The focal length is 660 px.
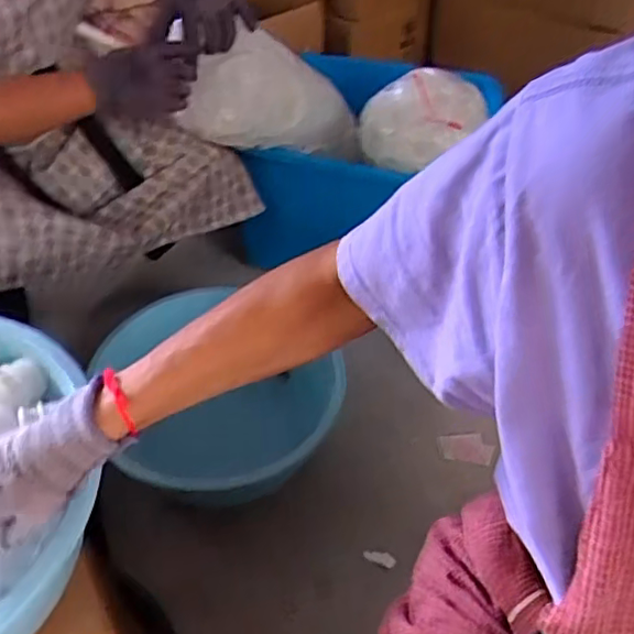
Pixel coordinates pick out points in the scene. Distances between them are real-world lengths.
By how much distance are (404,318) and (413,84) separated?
80.3 cm

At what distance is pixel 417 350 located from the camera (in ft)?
1.312

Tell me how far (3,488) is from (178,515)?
486 millimetres

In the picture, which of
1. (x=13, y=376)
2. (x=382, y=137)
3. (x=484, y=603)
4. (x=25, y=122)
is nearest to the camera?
(x=484, y=603)

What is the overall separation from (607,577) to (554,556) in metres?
0.026

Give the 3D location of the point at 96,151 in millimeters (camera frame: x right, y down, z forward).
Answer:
(-388, -291, 1154)

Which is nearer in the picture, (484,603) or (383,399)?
(484,603)

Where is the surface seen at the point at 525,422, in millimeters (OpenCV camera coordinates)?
(96, 48, 301)

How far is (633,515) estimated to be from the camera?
27.9 centimetres

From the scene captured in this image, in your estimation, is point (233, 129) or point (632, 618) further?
point (233, 129)

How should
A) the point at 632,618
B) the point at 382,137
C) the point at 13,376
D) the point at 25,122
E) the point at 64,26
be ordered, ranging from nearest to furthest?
1. the point at 632,618
2. the point at 13,376
3. the point at 25,122
4. the point at 382,137
5. the point at 64,26

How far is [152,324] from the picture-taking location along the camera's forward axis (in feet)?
3.715

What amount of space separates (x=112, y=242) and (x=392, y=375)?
0.474m

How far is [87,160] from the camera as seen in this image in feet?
3.814

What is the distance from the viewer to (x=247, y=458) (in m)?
0.888

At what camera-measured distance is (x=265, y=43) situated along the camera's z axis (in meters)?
1.121

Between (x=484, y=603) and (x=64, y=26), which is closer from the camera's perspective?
(x=484, y=603)

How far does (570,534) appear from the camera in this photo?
0.311m

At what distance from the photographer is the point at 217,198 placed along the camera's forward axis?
117.2 cm

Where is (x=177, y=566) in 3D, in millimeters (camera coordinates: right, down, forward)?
(-187, 335, 884)

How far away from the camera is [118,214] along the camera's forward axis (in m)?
1.115

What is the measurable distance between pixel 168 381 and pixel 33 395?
0.235 metres

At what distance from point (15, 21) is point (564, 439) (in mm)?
1057
